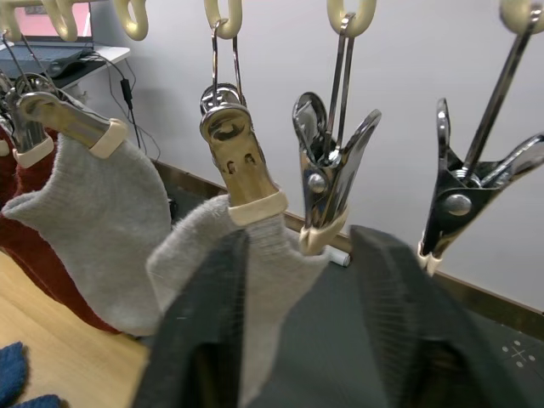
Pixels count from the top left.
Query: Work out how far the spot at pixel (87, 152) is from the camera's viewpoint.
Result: About 17.6 cm.
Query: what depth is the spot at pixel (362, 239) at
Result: About 9.4 cm.
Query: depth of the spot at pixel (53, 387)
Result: About 27.0 cm.
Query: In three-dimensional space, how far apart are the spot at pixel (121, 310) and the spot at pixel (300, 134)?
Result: About 19.6 cm.
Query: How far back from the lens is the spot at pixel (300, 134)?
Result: About 12.0 cm.
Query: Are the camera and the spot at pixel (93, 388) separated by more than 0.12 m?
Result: Yes.
